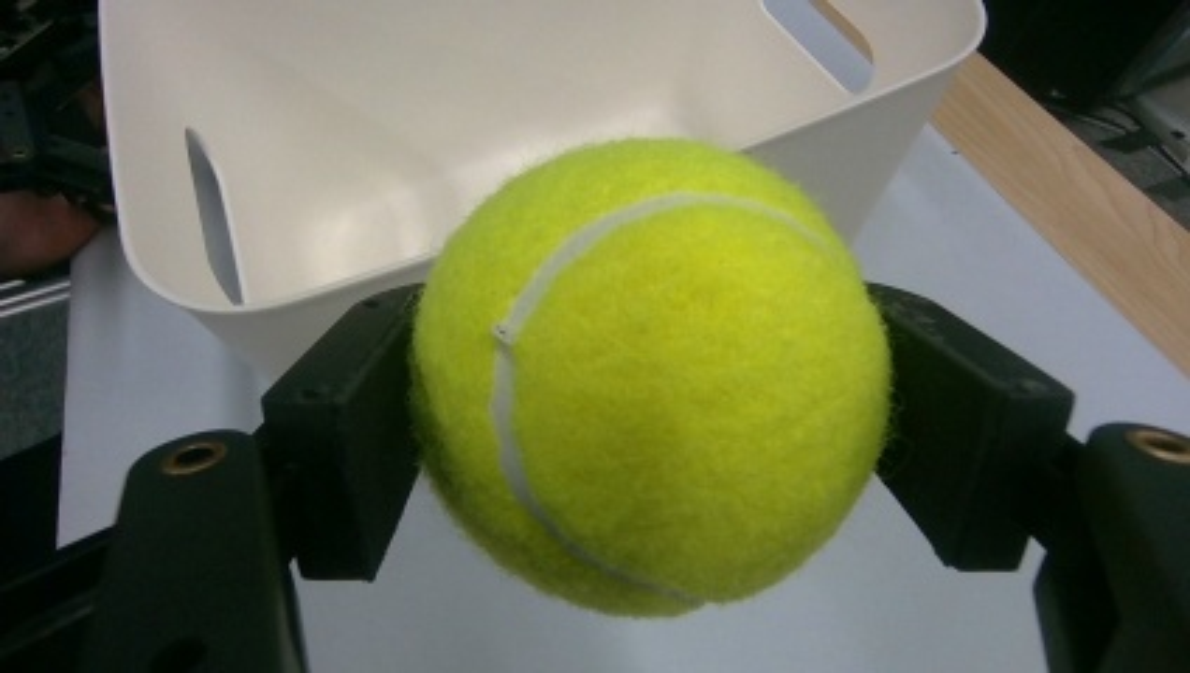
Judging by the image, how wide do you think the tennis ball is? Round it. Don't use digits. Six centimetres
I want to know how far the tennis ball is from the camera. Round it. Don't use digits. Seven centimetres
